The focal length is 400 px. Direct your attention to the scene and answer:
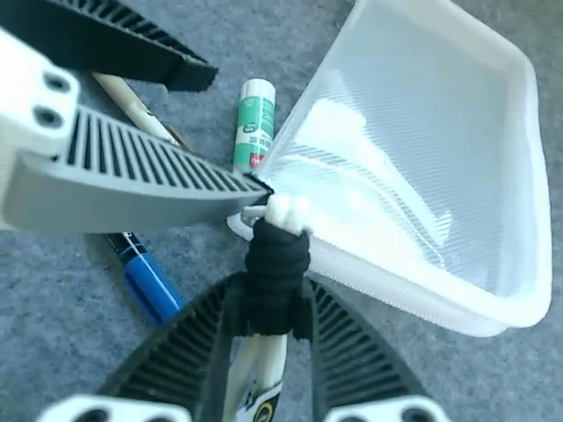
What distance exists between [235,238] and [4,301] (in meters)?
0.10

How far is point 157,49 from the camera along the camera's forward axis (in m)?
0.12

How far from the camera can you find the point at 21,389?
153 millimetres

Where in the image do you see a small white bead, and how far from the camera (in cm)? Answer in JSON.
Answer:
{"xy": [283, 212], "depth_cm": 10.7}

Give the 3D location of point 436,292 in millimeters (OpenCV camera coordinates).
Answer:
(54, 30, 149)

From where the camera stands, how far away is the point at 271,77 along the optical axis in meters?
0.24

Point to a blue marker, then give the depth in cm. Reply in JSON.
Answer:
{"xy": [145, 281], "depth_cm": 16.9}

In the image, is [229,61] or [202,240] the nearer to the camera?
[202,240]

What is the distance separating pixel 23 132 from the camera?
0.07 m

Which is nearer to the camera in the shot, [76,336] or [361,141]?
[76,336]

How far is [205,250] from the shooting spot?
0.19m

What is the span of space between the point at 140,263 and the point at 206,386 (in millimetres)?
102

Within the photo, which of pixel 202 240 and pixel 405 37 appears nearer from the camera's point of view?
pixel 202 240

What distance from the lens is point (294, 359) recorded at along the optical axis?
0.17 meters

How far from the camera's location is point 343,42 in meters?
0.26

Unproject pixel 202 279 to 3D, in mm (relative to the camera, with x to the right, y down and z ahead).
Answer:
(-41, 31, 184)

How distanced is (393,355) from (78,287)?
14.3cm

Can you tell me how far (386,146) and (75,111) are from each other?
6.64 inches

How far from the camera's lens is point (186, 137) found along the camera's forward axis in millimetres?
213
